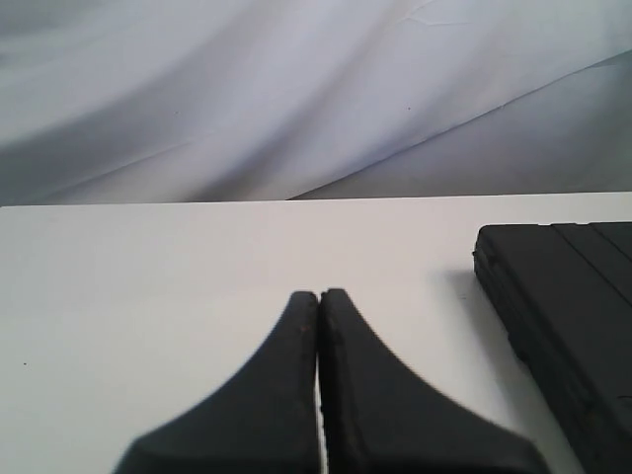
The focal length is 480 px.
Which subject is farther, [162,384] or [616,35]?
[616,35]

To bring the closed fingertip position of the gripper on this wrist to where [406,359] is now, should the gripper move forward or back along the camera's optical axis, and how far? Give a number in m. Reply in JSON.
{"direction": "forward", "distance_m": 0.288}

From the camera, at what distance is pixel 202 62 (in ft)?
2.92

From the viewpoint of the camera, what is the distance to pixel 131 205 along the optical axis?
0.72 m

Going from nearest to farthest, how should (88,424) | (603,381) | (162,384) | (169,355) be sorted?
(603,381) → (88,424) → (162,384) → (169,355)

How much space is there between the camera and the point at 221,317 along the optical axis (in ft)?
1.53

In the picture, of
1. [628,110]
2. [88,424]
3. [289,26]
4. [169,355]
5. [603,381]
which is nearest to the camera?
[603,381]

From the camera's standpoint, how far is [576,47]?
89.3 cm

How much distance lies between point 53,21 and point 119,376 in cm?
75.1

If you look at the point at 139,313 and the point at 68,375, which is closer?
the point at 68,375

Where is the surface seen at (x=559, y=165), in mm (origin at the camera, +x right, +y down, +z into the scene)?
(494, -100, 989)

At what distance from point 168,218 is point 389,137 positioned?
47.2 centimetres

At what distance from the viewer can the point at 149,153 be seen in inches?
37.90

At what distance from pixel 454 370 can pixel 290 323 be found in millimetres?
337

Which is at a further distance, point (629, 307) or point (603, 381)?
point (629, 307)

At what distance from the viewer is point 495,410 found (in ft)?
1.18

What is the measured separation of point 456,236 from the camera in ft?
1.94

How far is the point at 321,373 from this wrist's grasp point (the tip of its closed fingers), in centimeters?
1.6

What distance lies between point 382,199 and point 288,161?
0.32m

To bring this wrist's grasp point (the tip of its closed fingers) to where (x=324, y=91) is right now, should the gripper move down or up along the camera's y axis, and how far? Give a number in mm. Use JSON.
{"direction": "up", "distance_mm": 264}

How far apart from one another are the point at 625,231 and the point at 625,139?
59.0 centimetres

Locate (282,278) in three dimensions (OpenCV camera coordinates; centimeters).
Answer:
(-3.4, 6.9, 52.2)

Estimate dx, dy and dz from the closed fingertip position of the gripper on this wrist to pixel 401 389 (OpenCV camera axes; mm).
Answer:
(11, -6, -47)

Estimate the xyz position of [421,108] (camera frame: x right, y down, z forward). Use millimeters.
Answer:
(203, -204, 927)

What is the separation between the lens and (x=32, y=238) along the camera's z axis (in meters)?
0.63

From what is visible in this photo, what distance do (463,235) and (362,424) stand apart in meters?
0.56

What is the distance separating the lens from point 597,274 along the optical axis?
41.9cm
